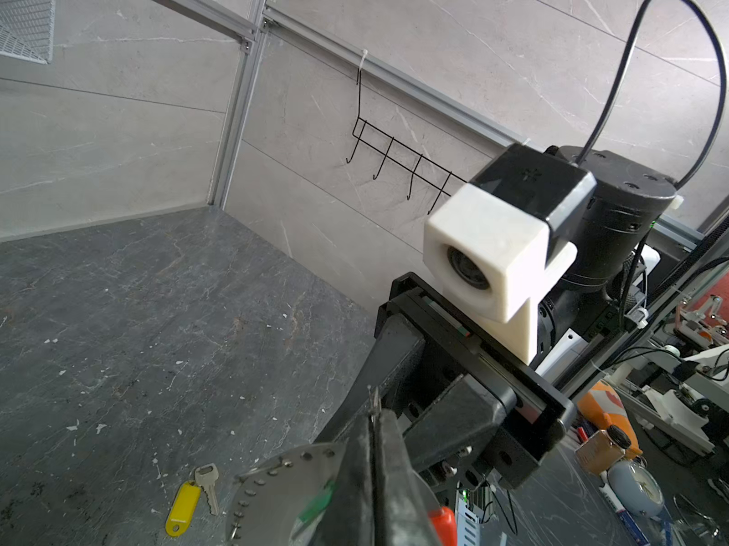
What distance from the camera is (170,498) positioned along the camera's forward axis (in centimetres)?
35.0

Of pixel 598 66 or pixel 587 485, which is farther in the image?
pixel 587 485

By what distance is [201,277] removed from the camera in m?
0.63

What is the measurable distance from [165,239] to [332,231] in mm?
378

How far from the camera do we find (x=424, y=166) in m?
0.68

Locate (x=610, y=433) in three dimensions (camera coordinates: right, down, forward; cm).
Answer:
(52.4, 31.9, 64.4)

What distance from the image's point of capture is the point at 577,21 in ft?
1.69

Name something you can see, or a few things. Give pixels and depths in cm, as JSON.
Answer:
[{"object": "yellow-headed key", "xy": [183, 508], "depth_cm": 34.6}]

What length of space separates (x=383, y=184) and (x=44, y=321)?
2.050 ft

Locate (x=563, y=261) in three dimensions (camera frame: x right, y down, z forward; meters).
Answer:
(0.072, -0.004, 0.108)

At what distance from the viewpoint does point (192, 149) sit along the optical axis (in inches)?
29.67

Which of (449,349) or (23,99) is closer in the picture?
(449,349)

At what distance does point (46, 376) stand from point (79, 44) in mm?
461

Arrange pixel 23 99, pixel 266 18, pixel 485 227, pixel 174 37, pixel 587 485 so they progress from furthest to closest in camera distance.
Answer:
pixel 266 18
pixel 587 485
pixel 174 37
pixel 23 99
pixel 485 227

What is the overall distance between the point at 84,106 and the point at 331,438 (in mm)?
689

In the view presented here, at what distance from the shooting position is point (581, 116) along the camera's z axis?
0.55 meters

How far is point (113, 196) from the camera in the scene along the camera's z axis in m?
0.64

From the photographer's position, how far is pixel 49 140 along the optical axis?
1.668ft
